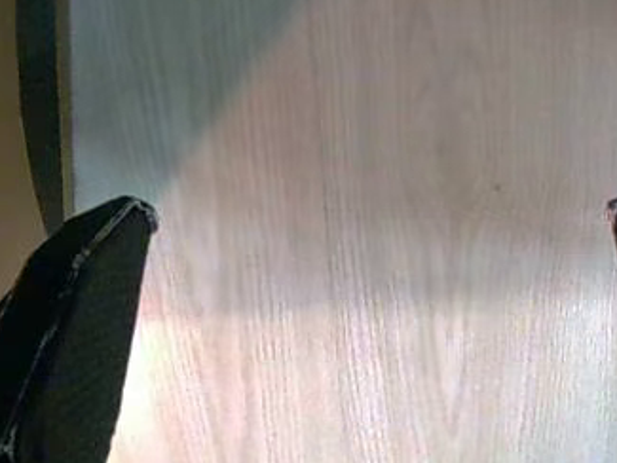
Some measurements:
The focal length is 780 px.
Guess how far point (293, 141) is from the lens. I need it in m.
About 0.430m

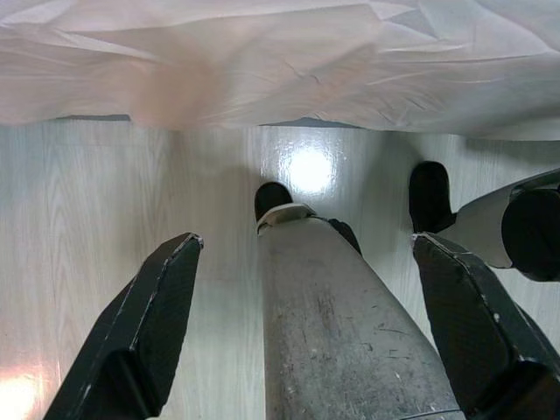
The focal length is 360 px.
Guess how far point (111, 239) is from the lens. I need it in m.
About 0.620m

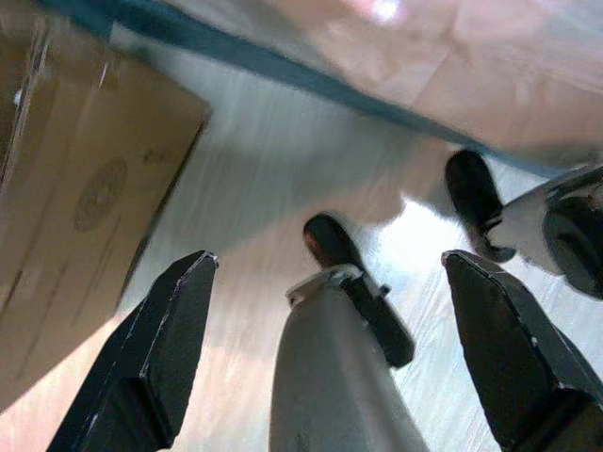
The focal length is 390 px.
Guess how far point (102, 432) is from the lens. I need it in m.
About 0.062m

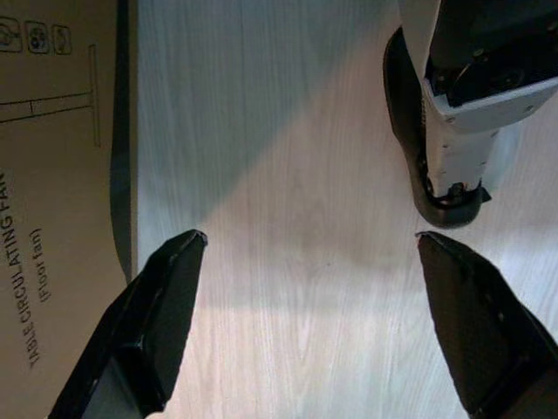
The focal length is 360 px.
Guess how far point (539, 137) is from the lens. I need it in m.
About 0.349m

